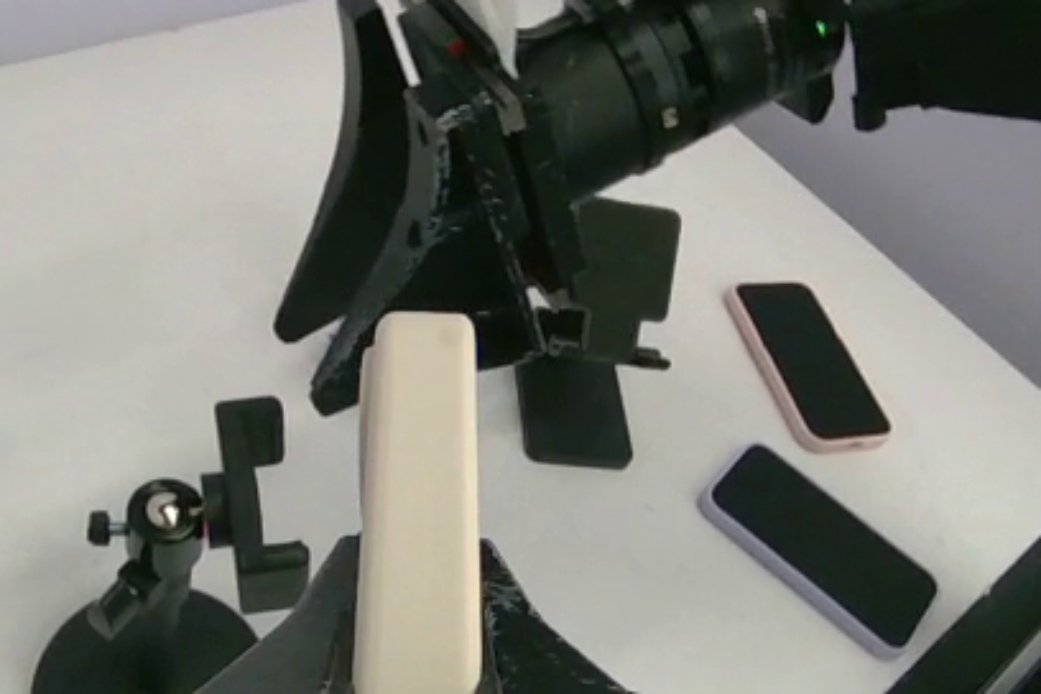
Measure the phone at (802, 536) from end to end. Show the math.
Physical span ≈ 14.6 cm
Edges: (723, 475), (916, 625)
Apparent span = √((916 − 723)² + (625 − 475)²) = 244 px
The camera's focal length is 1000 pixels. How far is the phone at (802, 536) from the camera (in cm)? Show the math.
Distance from the camera = focal length × physical span / apparent span = 1000 × 14.6 / 244 = 59.8 cm
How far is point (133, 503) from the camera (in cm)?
34.6
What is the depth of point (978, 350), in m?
0.793
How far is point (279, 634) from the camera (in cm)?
10.3
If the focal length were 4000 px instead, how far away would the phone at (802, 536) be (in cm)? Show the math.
Distance from the camera = focal length × physical span / apparent span = 4000 × 14.6 / 244 = 239.3 cm
